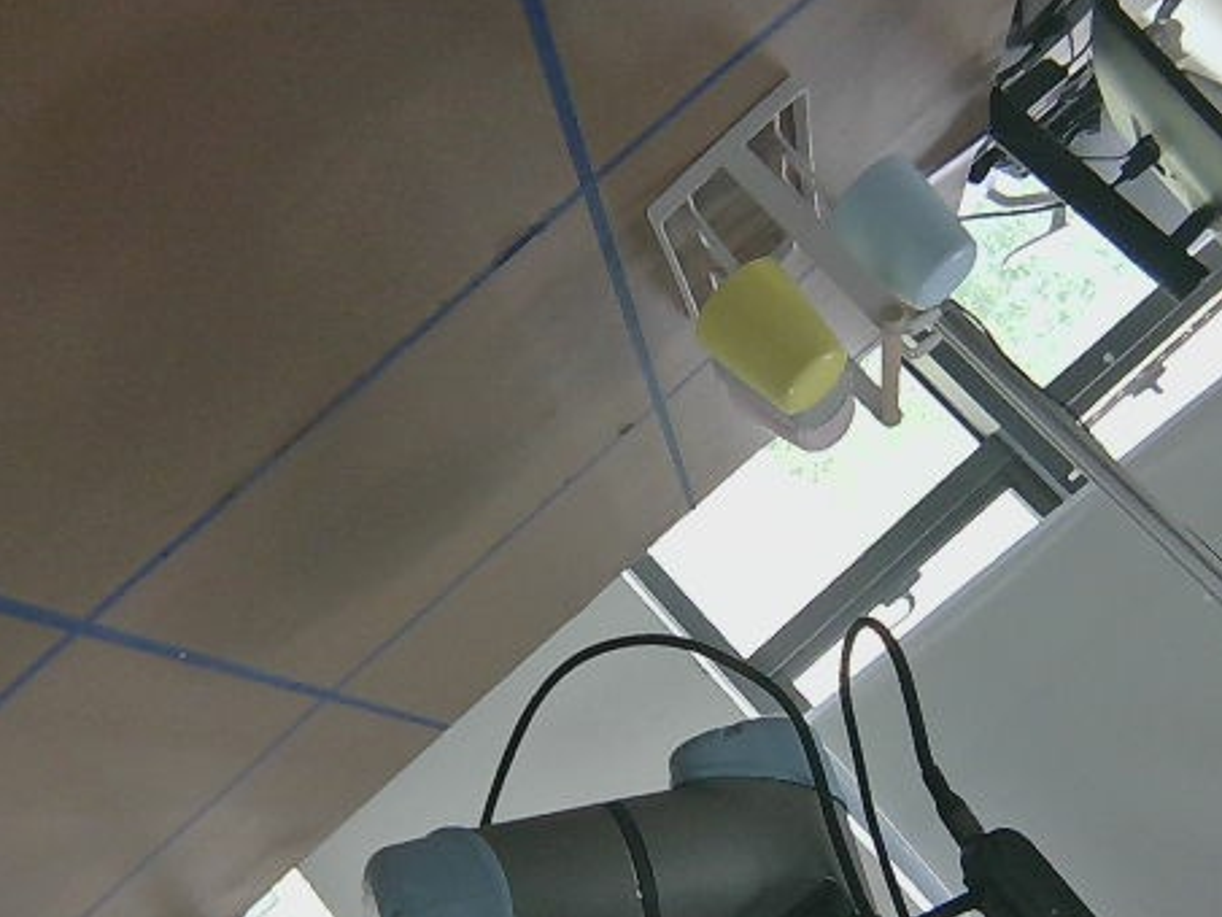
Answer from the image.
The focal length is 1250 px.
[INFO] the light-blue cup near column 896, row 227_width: 0.065m.
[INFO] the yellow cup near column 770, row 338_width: 0.068m.
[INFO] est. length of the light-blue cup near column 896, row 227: 0.095m.
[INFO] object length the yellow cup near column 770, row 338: 0.099m.
